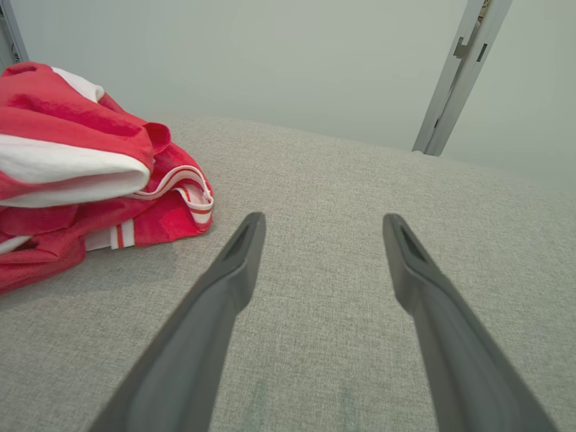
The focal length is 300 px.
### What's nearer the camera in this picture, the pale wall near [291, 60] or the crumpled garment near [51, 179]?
crumpled garment

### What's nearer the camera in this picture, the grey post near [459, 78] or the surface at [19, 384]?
surface at [19, 384]

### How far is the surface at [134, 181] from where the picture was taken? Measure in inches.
6.4

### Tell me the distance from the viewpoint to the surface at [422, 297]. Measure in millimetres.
73

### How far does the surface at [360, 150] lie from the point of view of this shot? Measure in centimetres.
38.5

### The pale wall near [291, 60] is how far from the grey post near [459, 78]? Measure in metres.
0.355

